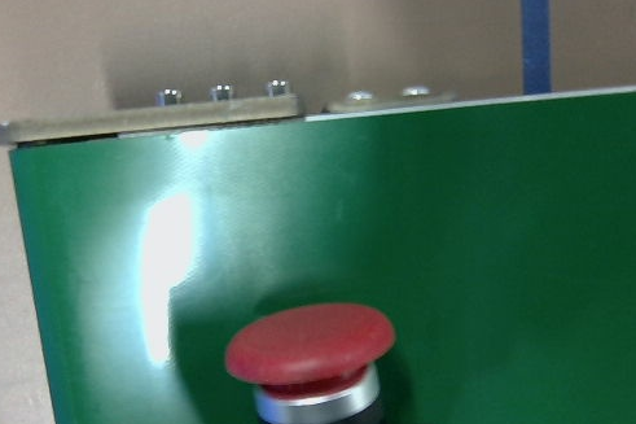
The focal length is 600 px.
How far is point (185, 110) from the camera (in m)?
0.15
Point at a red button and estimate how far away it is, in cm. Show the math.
Position in the image: (327, 341)
Endpoints: (226, 358), (393, 330)
Span in pixels = sqrt((393 - 226)^2 + (358 - 330)^2) = 169 px
Actual span: about 4.1 cm
Distance from the camera = focal length * actual span / span in pixels = 600 * 4.1 / 169 = 14.6 cm
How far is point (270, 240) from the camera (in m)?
0.16
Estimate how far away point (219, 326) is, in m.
0.16
